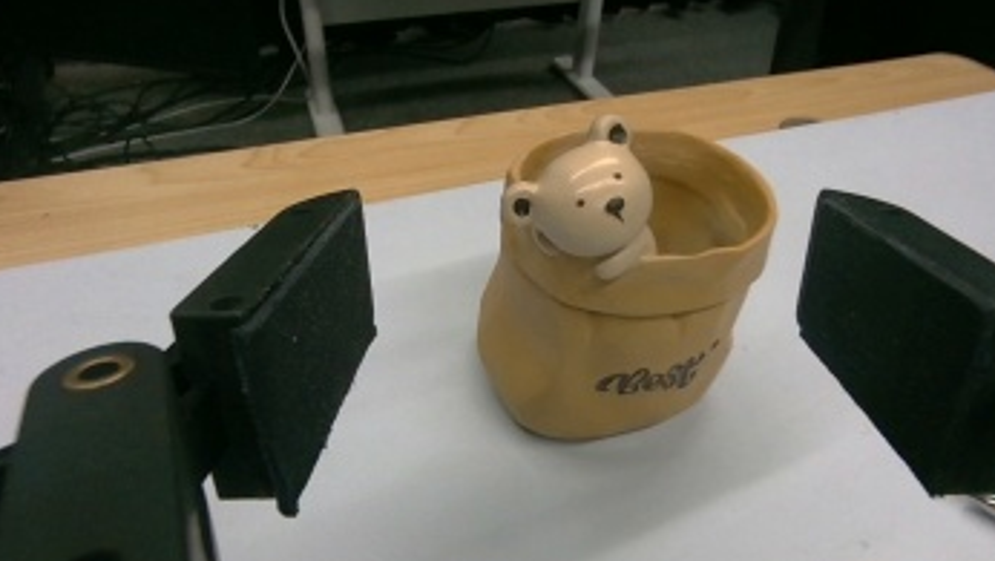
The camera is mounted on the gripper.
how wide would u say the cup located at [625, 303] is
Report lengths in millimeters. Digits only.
71

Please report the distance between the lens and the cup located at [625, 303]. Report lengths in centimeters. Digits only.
16.2

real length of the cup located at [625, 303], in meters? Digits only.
0.100

